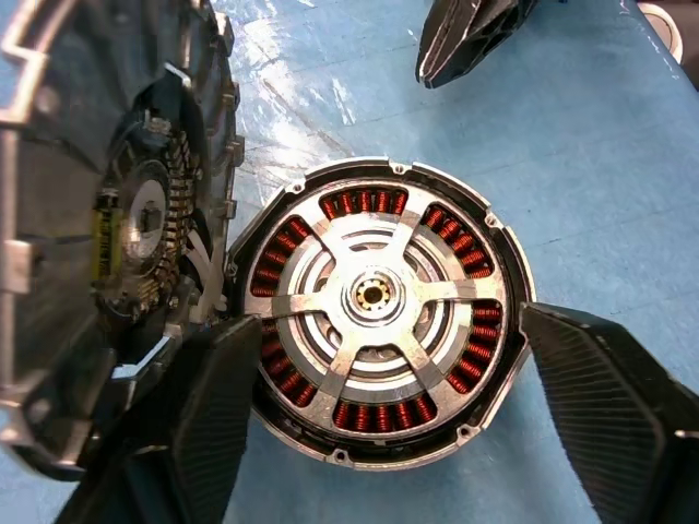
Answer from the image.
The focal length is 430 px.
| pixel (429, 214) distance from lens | 13.5 centimetres |
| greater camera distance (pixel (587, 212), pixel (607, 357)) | Pixel (587, 212) |
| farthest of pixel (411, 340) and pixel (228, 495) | Pixel (411, 340) |
